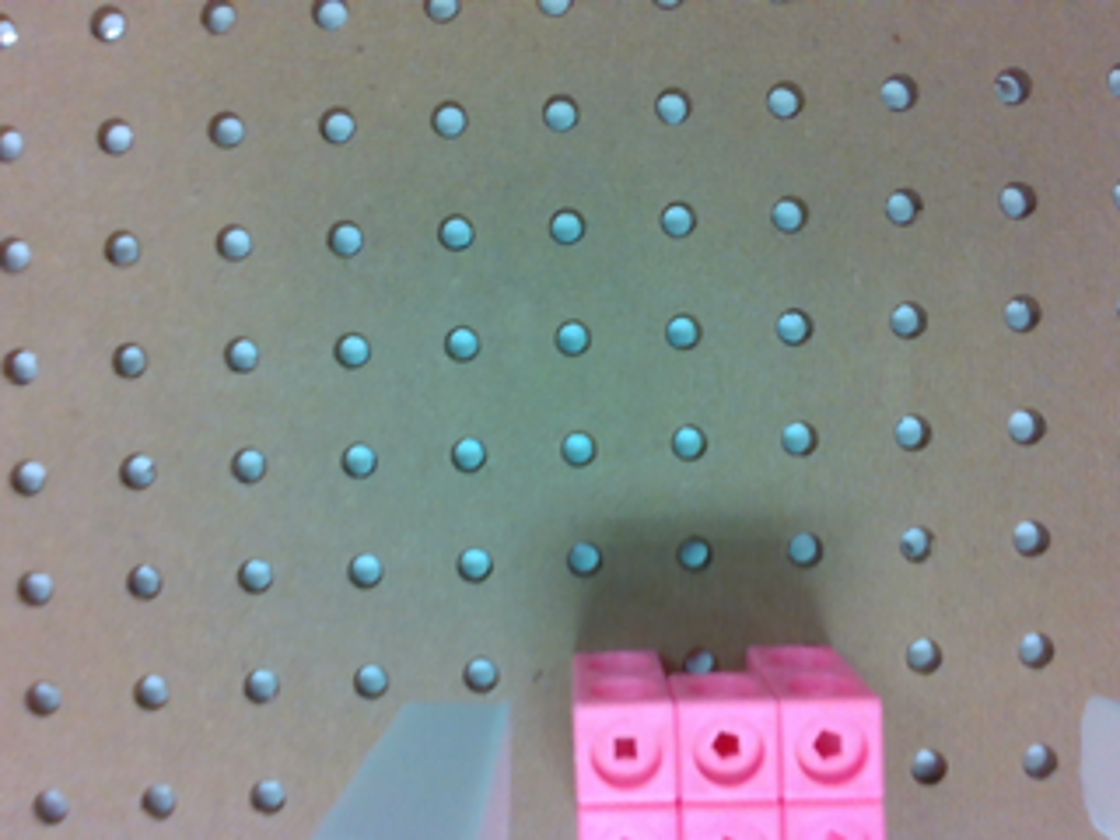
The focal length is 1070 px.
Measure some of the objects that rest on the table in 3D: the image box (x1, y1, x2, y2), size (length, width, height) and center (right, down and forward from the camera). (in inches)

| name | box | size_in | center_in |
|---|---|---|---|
| pink plastic block | [574, 651, 676, 805] | [0.8, 0.7, 1.6] | [0.5, 2.5, 8.9] |
| pink plastic block | [668, 672, 780, 805] | [0.8, 0.8, 1.6] | [1.3, 2.4, 8.9] |
| pink plastic block | [749, 648, 886, 802] | [0.8, 0.8, 1.5] | [2.1, 2.4, 8.9] |

